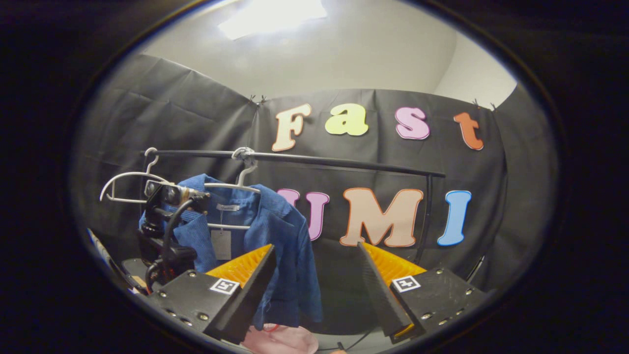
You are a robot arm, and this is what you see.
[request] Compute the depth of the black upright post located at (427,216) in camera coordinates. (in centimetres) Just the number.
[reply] 30.9
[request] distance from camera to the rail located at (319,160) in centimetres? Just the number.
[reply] 32.7
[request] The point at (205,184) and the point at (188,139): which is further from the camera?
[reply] point at (188,139)
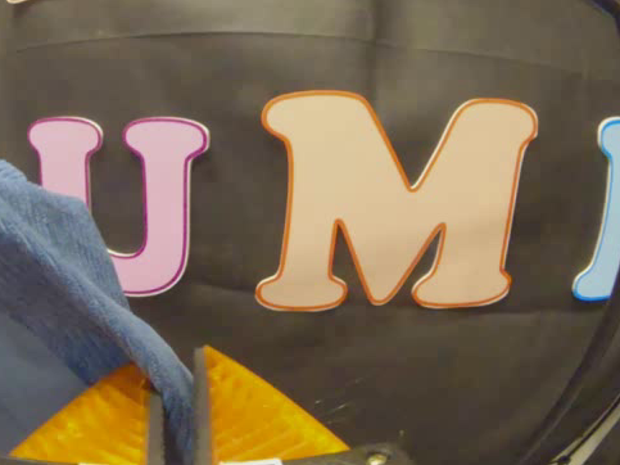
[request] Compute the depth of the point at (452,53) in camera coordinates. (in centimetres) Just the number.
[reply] 46.4
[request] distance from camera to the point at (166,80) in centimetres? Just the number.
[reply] 47.0
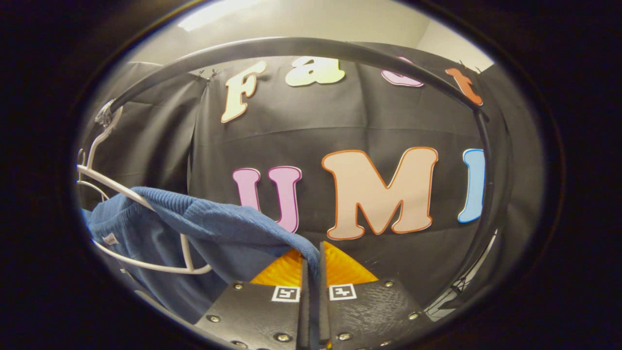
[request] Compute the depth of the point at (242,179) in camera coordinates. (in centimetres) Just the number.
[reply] 53.7
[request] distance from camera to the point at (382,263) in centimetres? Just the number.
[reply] 39.8
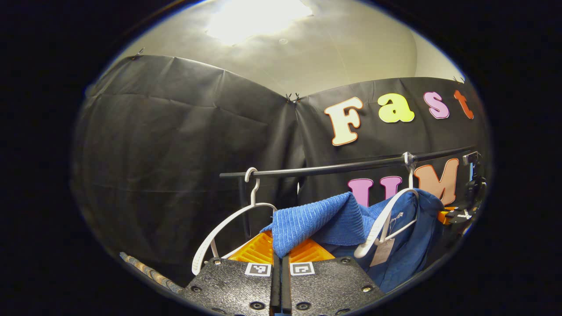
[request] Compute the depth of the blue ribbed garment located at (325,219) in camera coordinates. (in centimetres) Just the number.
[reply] 10.3
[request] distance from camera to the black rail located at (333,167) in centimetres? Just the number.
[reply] 24.9
